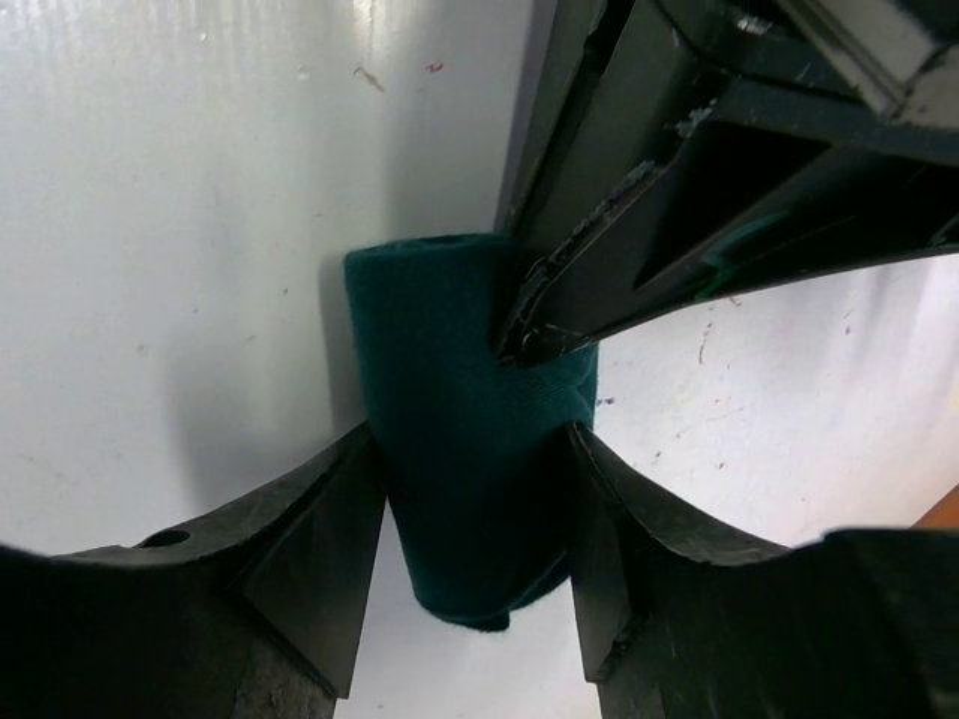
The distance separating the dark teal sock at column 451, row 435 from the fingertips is 0.8 inches.
